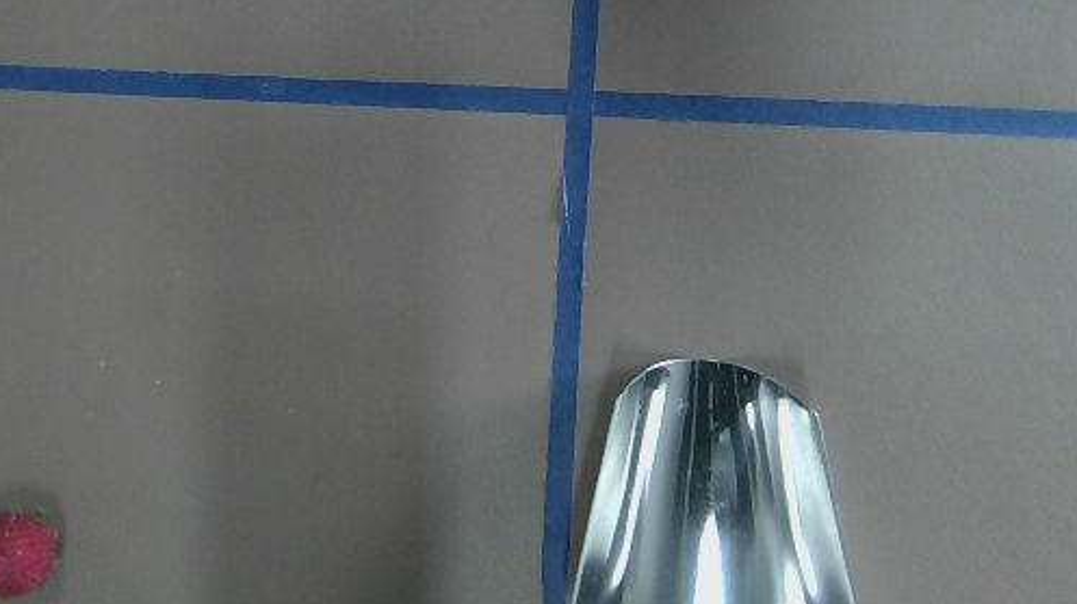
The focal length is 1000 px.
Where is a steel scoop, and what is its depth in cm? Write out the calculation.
Pixel: (714, 602)
Edges: (586, 534), (839, 534)
Size in the image = 839 - 586 = 253 px
Actual size: about 8.8 cm
Distance = focal length * actual size / size in the image = 1000 * 8.8 / 253 = 34.8 cm
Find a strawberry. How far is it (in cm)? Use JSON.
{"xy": [16, 546], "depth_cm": 37.1}
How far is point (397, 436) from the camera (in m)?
0.382
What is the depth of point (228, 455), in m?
0.388
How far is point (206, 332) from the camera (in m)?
0.391
